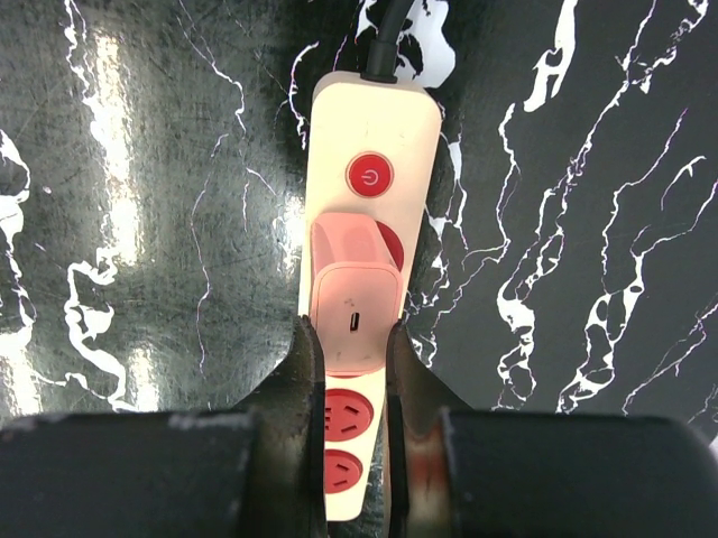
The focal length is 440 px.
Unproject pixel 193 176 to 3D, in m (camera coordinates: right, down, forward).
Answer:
(-0.072, -0.041, 0.185)

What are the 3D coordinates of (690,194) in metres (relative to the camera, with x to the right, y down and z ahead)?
(0.154, -0.037, 0.205)

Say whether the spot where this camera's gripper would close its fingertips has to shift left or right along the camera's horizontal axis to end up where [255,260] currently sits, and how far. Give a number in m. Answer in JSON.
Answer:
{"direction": "left", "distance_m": 0.049}

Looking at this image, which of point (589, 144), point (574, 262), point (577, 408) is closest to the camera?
point (589, 144)

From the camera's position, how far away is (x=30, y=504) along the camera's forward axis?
0.098 feet

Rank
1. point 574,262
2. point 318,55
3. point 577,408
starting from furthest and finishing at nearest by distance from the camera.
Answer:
1. point 577,408
2. point 574,262
3. point 318,55

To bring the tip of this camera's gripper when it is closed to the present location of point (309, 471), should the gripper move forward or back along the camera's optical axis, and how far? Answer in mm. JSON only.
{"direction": "back", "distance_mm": 69}

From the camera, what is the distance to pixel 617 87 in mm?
178

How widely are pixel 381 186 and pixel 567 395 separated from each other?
0.193m

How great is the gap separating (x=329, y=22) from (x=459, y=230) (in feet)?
0.338

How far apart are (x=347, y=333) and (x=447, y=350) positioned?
0.119 metres

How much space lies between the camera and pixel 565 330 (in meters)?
0.242

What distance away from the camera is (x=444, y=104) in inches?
6.98

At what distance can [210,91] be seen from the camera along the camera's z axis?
16.9cm

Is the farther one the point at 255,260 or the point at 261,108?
the point at 255,260

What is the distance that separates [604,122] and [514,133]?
1.53 inches

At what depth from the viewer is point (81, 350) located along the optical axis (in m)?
0.227

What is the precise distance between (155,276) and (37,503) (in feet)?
0.638

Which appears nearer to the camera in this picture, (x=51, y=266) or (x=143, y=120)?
(x=143, y=120)

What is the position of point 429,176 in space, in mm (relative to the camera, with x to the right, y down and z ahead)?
(24, -36, 161)

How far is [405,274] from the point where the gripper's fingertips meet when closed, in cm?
4.0

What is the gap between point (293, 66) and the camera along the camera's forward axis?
6.56 inches

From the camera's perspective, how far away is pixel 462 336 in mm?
240

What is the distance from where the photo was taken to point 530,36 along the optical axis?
0.547ft

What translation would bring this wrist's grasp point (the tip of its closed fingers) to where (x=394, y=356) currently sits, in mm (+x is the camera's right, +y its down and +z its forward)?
(9, 1, -40)

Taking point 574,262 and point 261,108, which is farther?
point 574,262

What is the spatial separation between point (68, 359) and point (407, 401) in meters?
0.221
